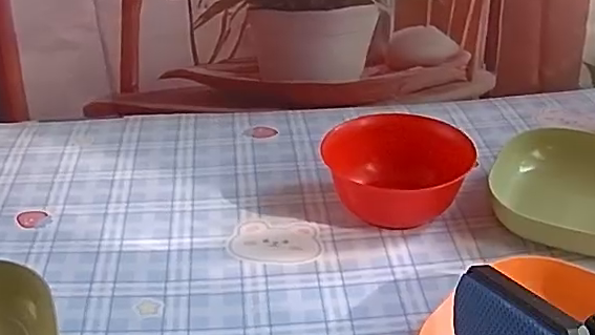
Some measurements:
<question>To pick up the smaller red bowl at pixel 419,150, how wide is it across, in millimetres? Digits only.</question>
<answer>110</answer>
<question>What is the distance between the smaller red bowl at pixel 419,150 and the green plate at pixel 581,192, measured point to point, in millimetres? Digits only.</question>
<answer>141</answer>
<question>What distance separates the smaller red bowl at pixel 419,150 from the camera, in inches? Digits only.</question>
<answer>24.2</answer>
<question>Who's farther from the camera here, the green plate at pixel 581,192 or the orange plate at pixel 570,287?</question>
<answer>green plate</answer>
